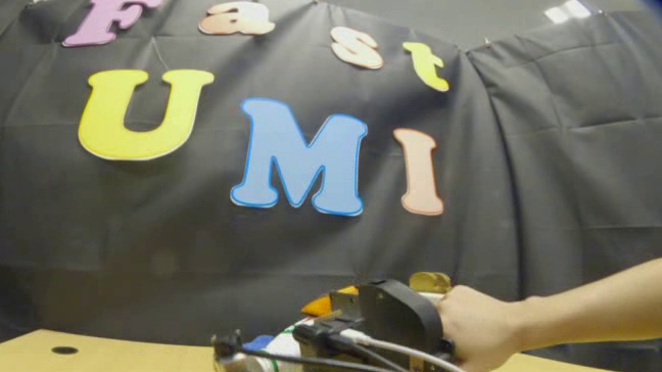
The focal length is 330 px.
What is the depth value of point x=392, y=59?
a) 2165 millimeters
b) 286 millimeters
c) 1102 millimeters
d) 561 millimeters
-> c
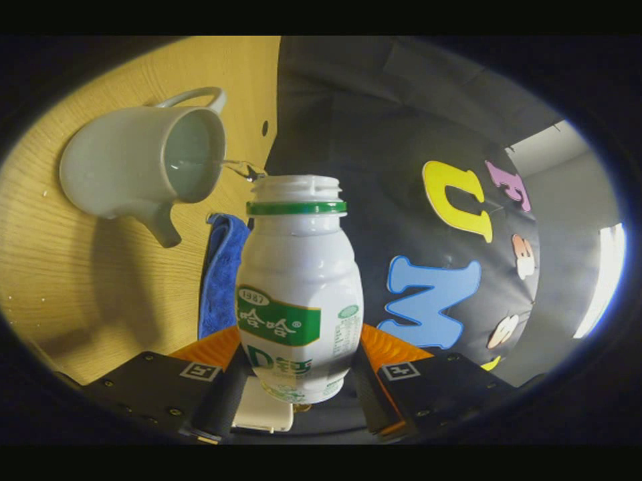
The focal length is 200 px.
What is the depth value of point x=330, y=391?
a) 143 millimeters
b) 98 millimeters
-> b
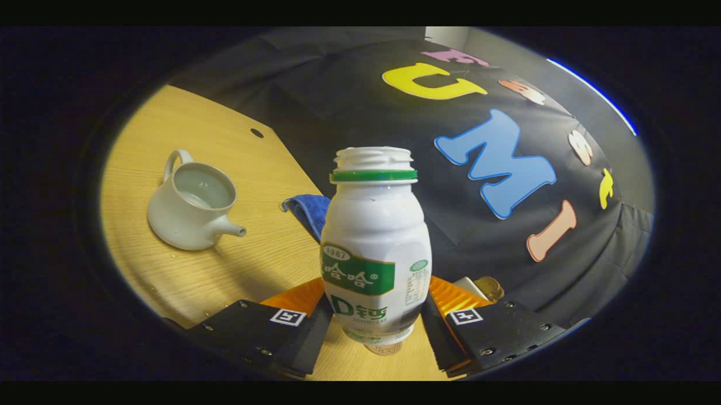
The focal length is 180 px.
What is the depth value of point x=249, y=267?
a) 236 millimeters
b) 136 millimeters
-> b
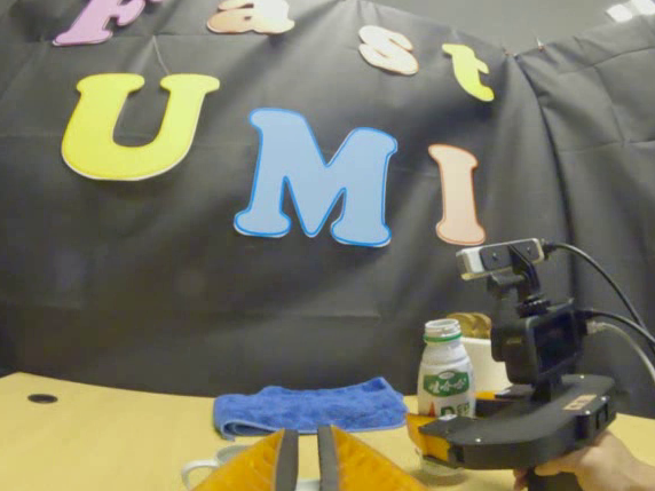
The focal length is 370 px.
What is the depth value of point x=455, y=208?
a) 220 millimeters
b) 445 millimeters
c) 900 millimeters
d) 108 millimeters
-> c
